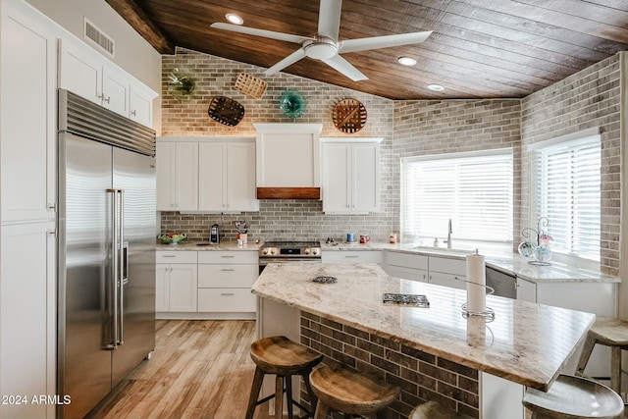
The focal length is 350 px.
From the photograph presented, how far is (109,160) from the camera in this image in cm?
242

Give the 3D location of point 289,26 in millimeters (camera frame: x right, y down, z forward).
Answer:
(-228, -1738, 3320)

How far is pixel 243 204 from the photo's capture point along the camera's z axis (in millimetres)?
4609

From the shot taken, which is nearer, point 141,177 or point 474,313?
point 474,313

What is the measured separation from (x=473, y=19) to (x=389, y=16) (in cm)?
62

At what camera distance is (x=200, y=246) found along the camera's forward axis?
4.35 m

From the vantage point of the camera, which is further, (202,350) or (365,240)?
(365,240)

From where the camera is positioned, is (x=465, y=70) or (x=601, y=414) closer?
(x=601, y=414)

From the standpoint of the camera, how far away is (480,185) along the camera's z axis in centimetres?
435

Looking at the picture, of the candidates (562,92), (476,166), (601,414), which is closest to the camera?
(601,414)

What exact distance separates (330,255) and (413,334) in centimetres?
299

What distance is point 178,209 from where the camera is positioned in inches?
181

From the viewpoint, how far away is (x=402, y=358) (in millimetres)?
1675

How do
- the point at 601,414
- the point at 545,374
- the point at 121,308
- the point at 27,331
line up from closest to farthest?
the point at 545,374, the point at 601,414, the point at 27,331, the point at 121,308

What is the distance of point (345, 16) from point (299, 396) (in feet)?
9.48

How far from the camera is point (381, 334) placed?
1.46m

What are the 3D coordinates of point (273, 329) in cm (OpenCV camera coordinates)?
(-27, 79, 230)

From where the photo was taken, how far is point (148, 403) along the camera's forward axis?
248 centimetres

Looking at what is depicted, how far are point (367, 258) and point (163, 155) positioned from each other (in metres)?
2.94

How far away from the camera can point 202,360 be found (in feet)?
10.4

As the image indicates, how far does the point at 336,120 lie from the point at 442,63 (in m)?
1.76

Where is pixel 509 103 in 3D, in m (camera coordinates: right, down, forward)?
(2.30, -1.25, 4.12)

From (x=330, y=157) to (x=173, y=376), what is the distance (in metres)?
3.02
